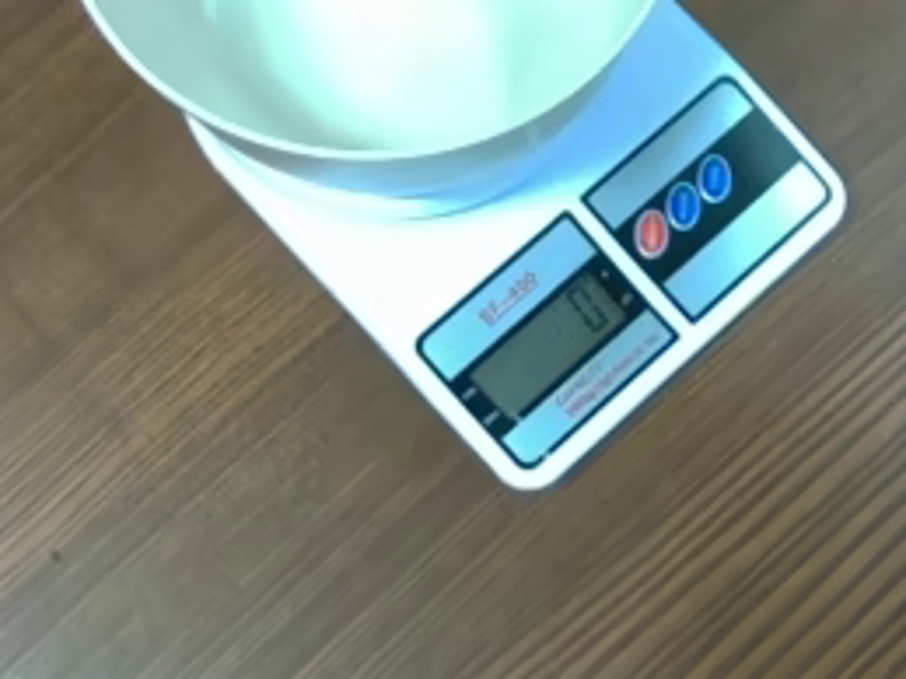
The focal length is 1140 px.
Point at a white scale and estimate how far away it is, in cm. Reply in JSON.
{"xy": [540, 299], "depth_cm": 36.6}
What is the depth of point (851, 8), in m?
0.41
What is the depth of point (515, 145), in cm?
30.6
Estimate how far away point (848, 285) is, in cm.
39.2
